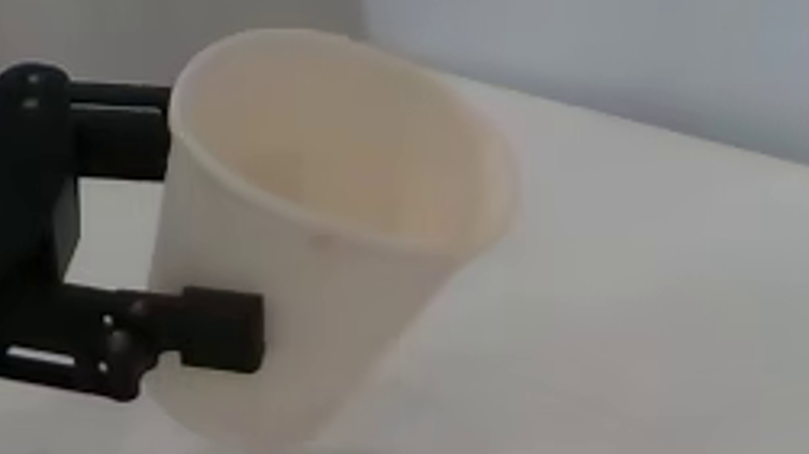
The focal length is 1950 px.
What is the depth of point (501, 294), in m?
0.618
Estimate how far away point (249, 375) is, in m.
0.434
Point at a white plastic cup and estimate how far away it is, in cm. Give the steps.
Location: (340, 178)
Edge pixels: (172, 124), (400, 332)
Apparent size = √((400 − 172)² + (332 − 124)²) = 309 px
Actual size ≈ 6.9 cm
Depth = focal length × actual size ÷ apparent size = 1950 × 6.9 ÷ 309 = 43.5 cm
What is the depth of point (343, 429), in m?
0.542
